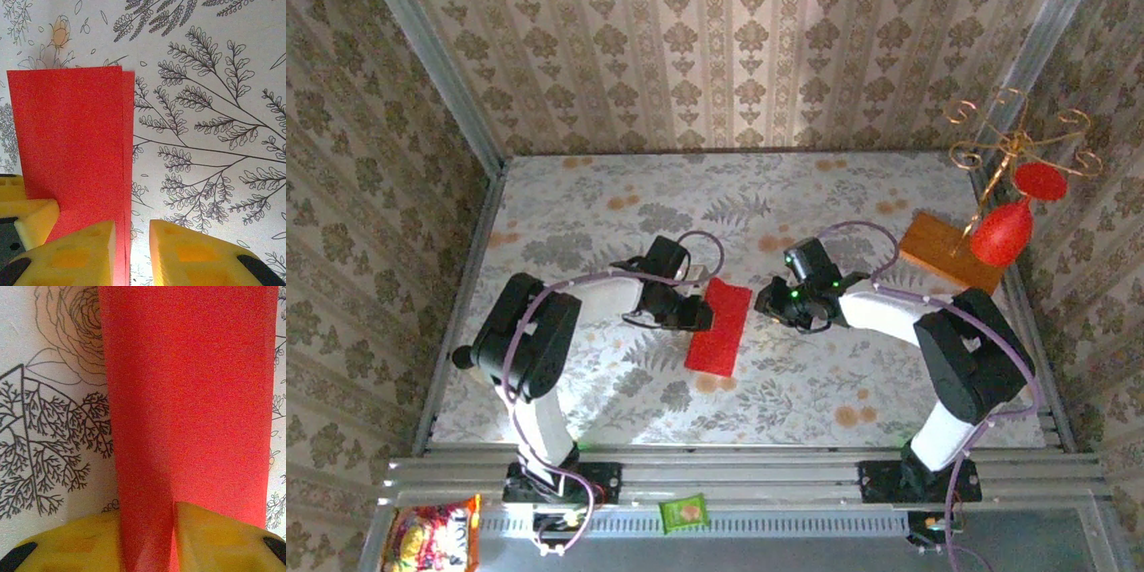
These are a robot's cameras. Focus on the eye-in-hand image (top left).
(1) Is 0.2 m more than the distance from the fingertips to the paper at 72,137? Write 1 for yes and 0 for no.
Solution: 1
